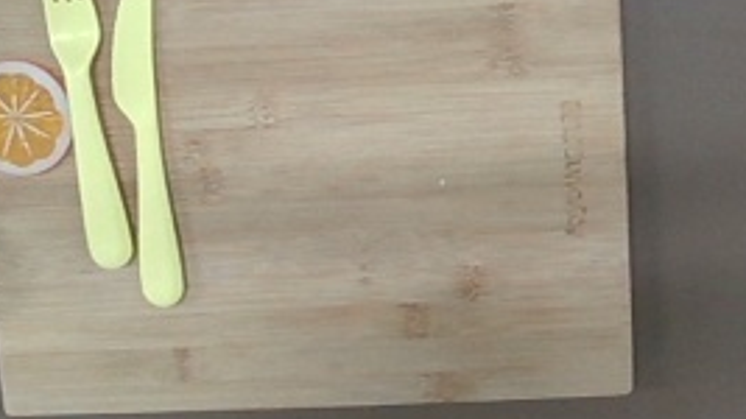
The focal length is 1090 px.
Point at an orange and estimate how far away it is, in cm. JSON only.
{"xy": [15, 104], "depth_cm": 53.9}
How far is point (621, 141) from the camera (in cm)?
54.1
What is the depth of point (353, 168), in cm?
54.4
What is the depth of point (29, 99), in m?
0.539
